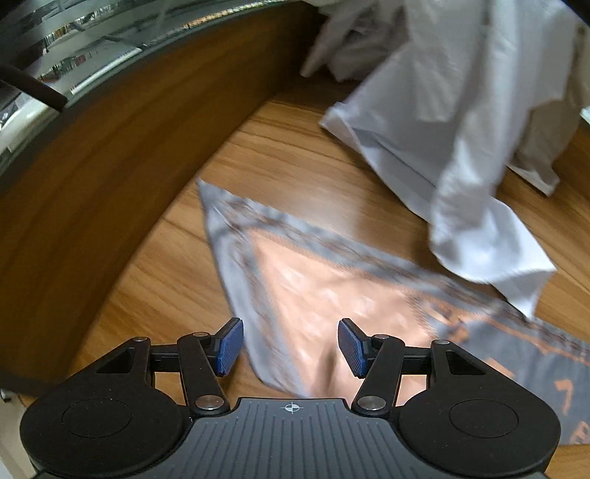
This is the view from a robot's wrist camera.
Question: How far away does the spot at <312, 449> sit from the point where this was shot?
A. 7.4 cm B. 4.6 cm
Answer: B.

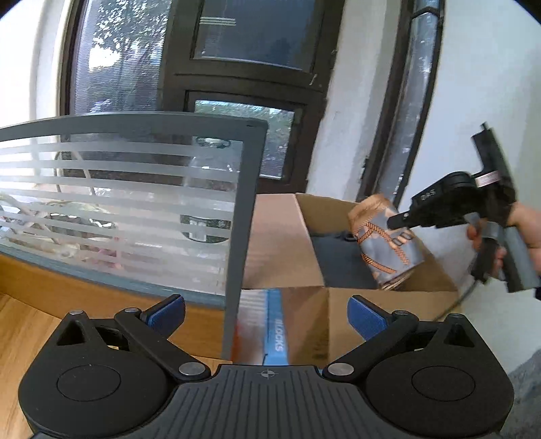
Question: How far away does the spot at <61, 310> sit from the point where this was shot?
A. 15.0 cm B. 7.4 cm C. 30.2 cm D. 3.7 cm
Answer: C.

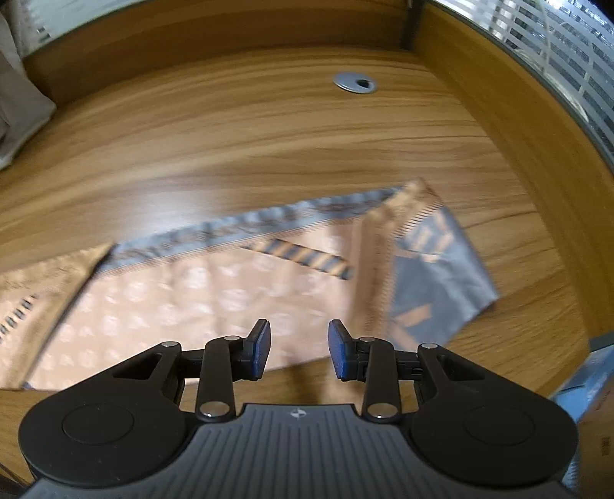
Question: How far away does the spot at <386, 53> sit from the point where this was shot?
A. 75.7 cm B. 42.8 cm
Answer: B.

